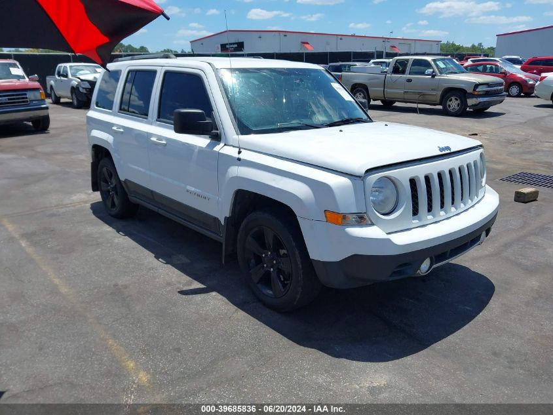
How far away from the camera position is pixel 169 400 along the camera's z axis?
3.01 m

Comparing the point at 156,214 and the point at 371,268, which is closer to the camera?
the point at 371,268

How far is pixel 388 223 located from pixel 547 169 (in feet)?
23.3

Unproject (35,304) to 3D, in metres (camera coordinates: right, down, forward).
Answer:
(-2.04, 0.82, 4.21)

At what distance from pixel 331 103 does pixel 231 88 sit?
1075mm

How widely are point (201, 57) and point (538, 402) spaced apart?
13.8 feet

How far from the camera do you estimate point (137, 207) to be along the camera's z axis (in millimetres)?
6471

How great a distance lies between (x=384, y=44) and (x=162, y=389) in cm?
6201

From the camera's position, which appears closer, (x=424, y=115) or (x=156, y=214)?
(x=156, y=214)

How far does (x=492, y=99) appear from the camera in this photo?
53.0 ft

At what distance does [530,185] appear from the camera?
790 cm

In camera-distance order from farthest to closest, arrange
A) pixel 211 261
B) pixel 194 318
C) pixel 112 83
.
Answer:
pixel 112 83, pixel 211 261, pixel 194 318

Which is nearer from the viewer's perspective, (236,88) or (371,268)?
(371,268)

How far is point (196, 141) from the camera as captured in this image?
4523 mm

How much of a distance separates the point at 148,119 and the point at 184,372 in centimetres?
291

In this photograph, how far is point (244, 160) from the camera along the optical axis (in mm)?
3986

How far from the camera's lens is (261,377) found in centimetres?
321

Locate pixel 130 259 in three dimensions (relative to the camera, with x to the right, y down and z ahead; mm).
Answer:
(-1511, 537, 5175)

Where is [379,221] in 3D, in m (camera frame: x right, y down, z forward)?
(0.70, 0.10, 3.37)

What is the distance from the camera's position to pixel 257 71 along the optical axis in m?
4.70

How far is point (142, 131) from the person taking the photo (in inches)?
207

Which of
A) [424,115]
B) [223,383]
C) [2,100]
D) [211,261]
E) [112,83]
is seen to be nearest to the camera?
[223,383]

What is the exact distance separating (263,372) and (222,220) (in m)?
1.49
